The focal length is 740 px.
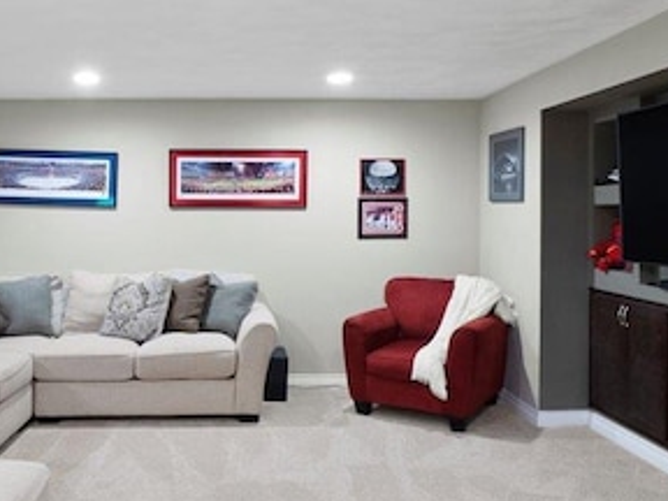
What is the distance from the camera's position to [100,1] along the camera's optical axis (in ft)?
10.2

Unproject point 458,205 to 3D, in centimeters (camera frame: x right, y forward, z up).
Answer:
(97, 607, 37)

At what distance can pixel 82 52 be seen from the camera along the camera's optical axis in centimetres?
406

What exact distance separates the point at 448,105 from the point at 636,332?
2.40 m

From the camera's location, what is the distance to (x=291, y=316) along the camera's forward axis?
598 centimetres

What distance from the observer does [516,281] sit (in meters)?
5.32

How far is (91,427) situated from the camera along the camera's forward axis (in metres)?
4.57

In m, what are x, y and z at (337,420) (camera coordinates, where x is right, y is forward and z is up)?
(0.00, 4.94, -1.12)

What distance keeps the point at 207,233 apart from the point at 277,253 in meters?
0.59

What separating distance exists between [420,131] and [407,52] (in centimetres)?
182

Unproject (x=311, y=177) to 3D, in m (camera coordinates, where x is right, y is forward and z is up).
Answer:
(-0.19, 5.93, 0.59)

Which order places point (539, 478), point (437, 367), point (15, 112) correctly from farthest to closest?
point (15, 112)
point (437, 367)
point (539, 478)

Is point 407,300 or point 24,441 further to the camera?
point 407,300

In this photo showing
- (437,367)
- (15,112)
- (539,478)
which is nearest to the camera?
(539,478)

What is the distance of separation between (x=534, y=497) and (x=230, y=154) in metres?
3.41

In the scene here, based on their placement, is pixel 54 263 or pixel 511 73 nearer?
pixel 511 73

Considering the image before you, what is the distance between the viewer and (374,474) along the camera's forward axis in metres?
3.94

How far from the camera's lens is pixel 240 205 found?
5.89 metres

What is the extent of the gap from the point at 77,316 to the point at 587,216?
358 cm

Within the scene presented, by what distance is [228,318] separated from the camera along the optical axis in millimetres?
5284

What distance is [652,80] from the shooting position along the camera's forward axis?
3.79m

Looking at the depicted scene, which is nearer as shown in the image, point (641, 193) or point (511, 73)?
point (641, 193)

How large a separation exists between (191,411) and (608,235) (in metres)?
2.91
